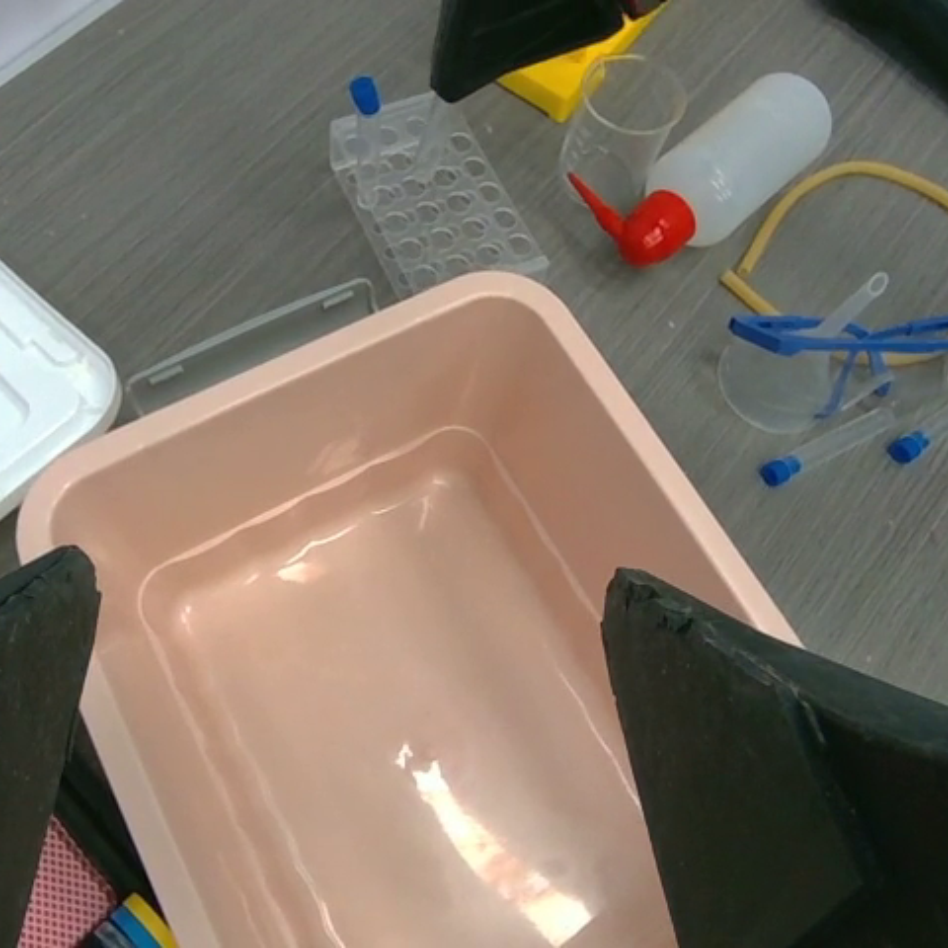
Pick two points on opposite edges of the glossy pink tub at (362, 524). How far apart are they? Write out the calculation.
Real size ≈ 21.2 cm
Edge pixels: (123, 805), (725, 539)
Size in the image = √((725 − 123)² + (805 − 539)²) = 658 px
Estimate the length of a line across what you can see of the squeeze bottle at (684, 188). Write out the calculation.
Real size ≈ 15.1 cm
Edge pixels: (604, 229), (831, 113)
Size in the image = √((831 − 604)² + (229 − 113)²) = 255 px
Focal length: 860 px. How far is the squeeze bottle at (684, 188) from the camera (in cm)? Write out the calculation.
Distance from the camera = focal length × real size ÷ size in the image = 860 × 15.1 ÷ 255 = 50.9 cm
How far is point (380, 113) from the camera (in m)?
0.49
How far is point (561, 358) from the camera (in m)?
0.32
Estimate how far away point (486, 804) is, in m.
0.39
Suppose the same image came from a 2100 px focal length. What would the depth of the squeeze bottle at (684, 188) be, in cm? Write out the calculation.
Distance from the camera = focal length × real size ÷ size in the image = 2100 × 15.1 ÷ 255 = 124.4 cm
